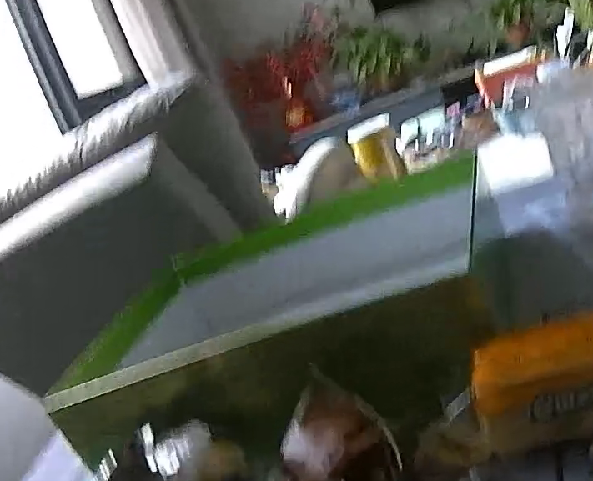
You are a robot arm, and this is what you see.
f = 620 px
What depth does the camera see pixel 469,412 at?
237 millimeters
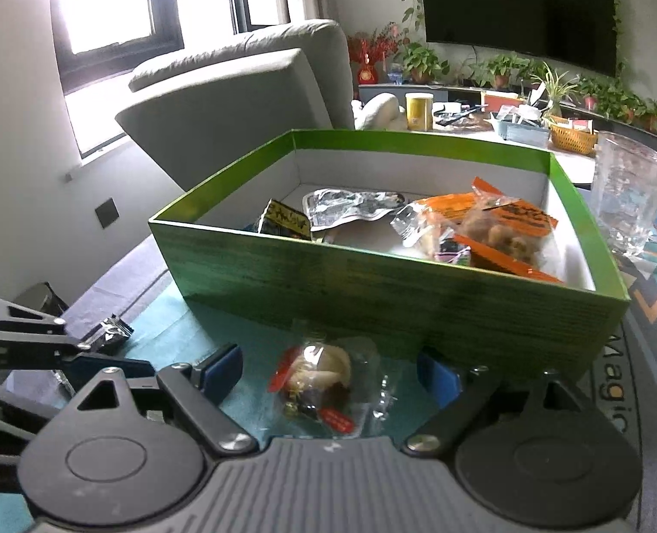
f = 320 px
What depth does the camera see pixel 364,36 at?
2035 millimeters
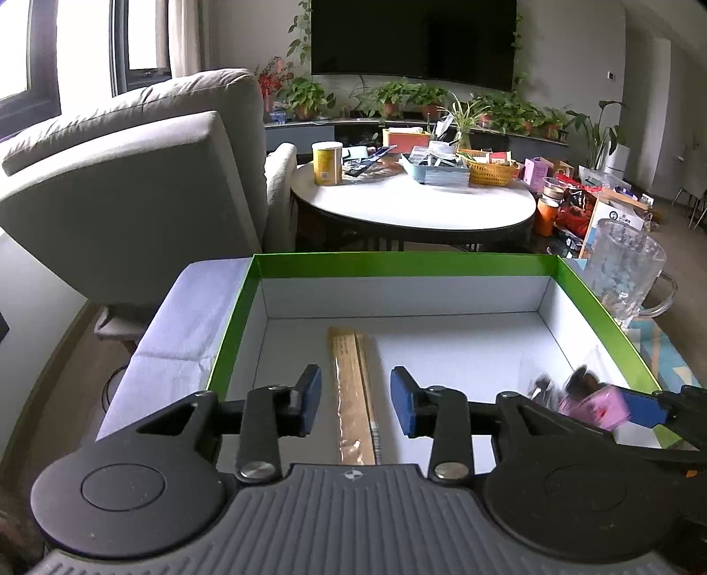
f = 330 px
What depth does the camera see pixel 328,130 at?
2099 millimeters
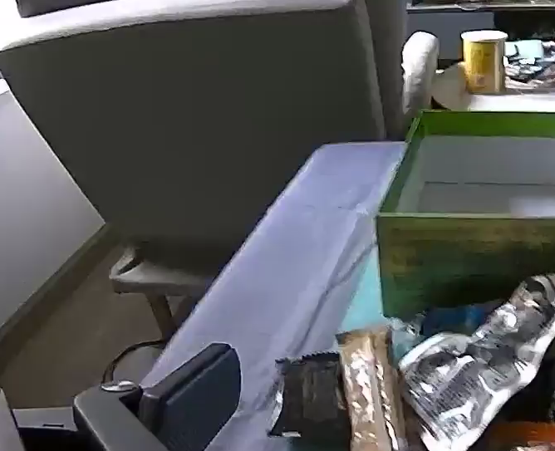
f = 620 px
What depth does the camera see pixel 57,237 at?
1479 millimeters
